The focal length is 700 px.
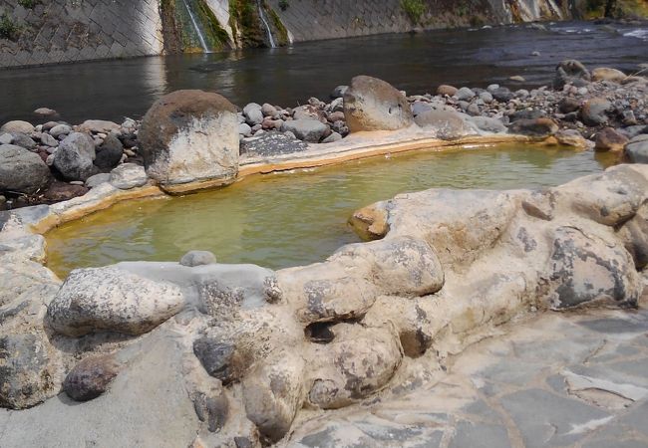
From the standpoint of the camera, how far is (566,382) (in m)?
3.28

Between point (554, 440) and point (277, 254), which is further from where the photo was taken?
point (277, 254)

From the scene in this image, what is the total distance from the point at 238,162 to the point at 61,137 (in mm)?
3059

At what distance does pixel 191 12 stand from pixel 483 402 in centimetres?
1786

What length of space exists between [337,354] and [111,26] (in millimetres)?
16658

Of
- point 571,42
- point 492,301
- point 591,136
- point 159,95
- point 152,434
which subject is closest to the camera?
point 152,434

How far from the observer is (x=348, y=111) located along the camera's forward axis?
780cm

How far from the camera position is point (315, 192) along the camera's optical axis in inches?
241

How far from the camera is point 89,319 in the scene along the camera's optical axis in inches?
121

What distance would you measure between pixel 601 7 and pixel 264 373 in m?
36.5

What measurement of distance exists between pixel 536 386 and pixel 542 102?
27.8 feet

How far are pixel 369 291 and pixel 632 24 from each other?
28602 mm

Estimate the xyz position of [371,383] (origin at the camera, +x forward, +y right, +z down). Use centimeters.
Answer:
(318, 21, 72)

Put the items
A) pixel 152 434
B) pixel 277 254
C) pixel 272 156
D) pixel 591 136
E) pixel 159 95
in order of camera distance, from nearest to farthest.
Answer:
pixel 152 434, pixel 277 254, pixel 272 156, pixel 591 136, pixel 159 95

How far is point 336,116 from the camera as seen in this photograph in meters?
9.57

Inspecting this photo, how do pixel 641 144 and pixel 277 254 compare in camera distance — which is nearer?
pixel 277 254

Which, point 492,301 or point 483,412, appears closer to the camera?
point 483,412

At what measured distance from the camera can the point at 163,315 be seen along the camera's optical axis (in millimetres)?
3111

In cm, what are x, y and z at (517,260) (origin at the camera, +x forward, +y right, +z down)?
(409, 113, 21)

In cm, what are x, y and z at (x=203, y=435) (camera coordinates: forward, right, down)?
(284, -49, 86)

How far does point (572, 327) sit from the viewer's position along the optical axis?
12.6ft

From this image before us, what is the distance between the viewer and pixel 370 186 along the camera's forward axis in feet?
20.7

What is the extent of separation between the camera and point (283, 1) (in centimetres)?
2191
